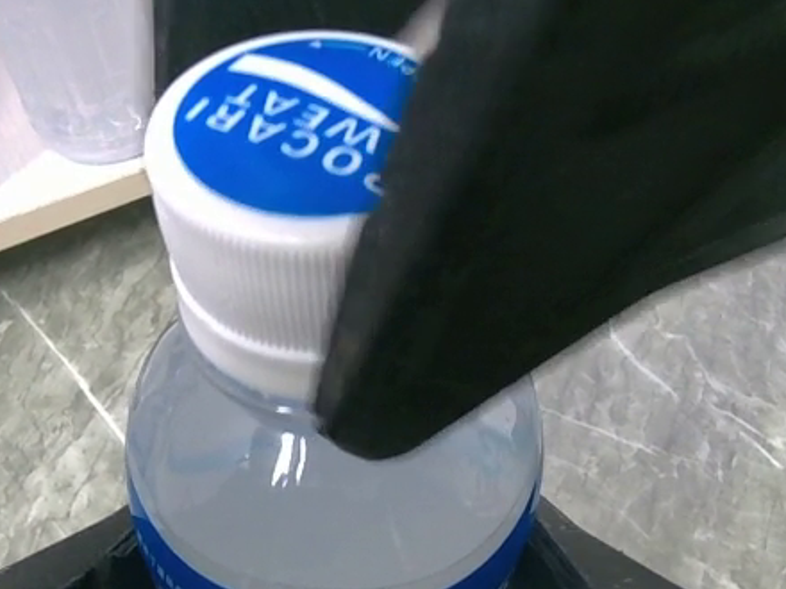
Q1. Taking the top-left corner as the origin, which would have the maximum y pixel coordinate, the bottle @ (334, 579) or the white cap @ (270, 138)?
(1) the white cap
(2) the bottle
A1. (2) the bottle

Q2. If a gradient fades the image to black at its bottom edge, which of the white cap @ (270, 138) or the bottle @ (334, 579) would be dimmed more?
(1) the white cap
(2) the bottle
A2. (2) the bottle

